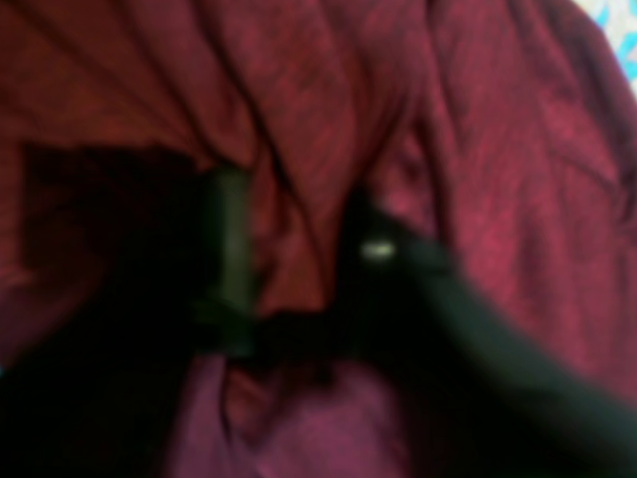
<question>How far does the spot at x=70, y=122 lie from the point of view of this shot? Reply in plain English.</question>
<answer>The spot at x=70, y=122 has a depth from the camera of 8.9 centimetres.</answer>
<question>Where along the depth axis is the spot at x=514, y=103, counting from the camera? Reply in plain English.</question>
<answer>The spot at x=514, y=103 lies at roughly 11.7 centimetres from the camera.</answer>
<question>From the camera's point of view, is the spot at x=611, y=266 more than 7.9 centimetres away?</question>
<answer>Yes.</answer>
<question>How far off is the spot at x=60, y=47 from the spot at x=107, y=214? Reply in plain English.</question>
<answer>Taking depth into account, the spot at x=107, y=214 and the spot at x=60, y=47 are 3.6 centimetres apart.</answer>
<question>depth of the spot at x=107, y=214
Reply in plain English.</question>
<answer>From the viewpoint of this photo, the spot at x=107, y=214 is 9.4 centimetres away.</answer>
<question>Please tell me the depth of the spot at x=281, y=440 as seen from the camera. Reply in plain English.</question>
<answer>In camera coordinates, the spot at x=281, y=440 has a depth of 11.0 centimetres.</answer>
